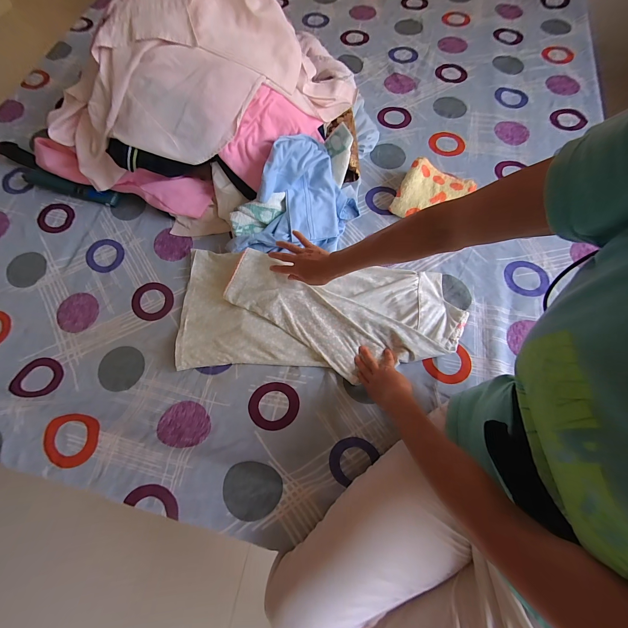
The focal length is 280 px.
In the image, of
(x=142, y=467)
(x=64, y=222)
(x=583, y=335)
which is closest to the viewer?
(x=583, y=335)

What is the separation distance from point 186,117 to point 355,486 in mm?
732

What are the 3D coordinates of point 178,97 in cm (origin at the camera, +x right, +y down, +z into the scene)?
(-25.7, -41.2, 53.0)

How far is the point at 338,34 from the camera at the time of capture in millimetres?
928

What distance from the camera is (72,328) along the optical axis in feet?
1.992

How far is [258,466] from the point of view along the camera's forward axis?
48.3cm

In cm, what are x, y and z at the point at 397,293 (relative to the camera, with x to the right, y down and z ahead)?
(18.1, -4.5, 60.2)

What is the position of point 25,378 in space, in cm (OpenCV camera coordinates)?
(-57.5, 12.9, 55.6)

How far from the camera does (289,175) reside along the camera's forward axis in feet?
2.051

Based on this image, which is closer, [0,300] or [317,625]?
[317,625]

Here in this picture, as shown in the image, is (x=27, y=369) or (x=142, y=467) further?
(x=27, y=369)

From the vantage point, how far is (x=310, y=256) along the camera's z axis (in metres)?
0.534

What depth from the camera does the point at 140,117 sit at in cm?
54.4

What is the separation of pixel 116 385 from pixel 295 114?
68.4 cm

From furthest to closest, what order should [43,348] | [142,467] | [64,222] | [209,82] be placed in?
[64,222] → [43,348] → [209,82] → [142,467]

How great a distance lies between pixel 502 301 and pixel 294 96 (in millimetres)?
626

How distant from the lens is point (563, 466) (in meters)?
0.199

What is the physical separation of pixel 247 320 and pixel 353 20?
43.69 inches

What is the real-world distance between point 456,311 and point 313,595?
1.715 feet

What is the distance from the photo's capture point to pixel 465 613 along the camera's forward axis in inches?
13.17

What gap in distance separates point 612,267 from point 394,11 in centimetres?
127.5

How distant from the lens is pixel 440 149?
29.98 inches

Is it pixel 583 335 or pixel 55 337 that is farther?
pixel 55 337
